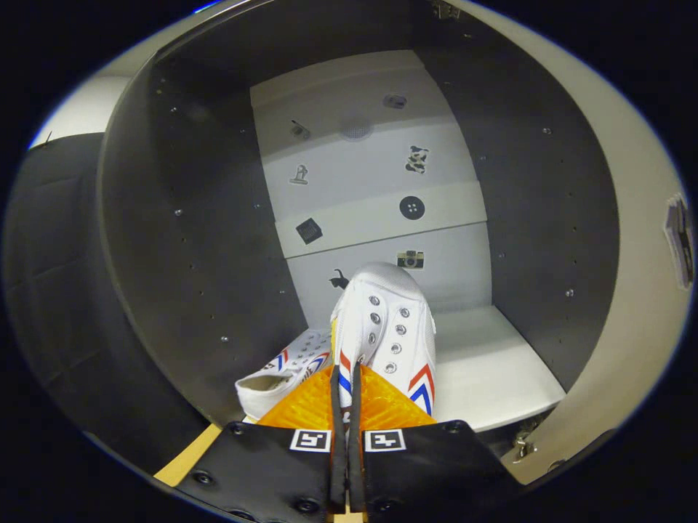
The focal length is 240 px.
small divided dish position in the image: not in frame
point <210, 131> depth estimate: 23.7 cm
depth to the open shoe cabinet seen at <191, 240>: 20.4 cm
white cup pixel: white cup not visible
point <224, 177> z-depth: 26.7 cm
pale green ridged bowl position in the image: not visible
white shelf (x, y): <504, 363>
